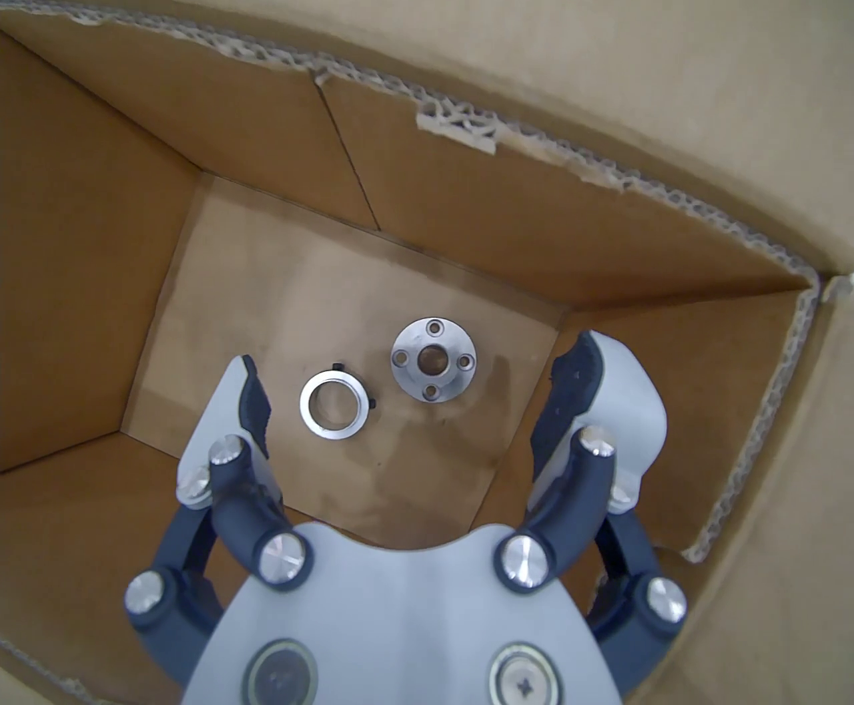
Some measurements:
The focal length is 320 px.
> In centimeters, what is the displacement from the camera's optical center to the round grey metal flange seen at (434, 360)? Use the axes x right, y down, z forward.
(1.3, 1.1, 20.9)
